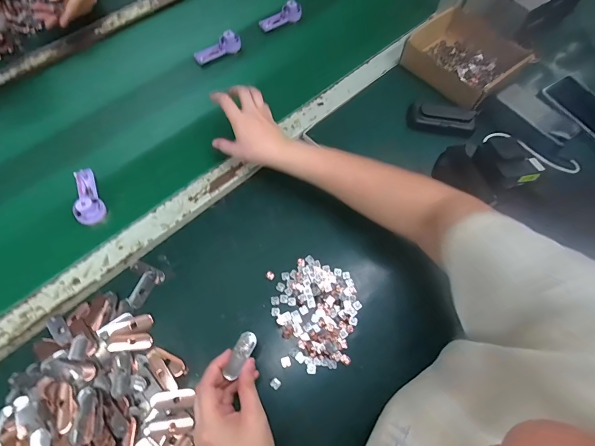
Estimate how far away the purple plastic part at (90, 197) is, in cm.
51.2
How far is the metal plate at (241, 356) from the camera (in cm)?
36.7
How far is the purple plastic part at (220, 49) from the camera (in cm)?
65.6
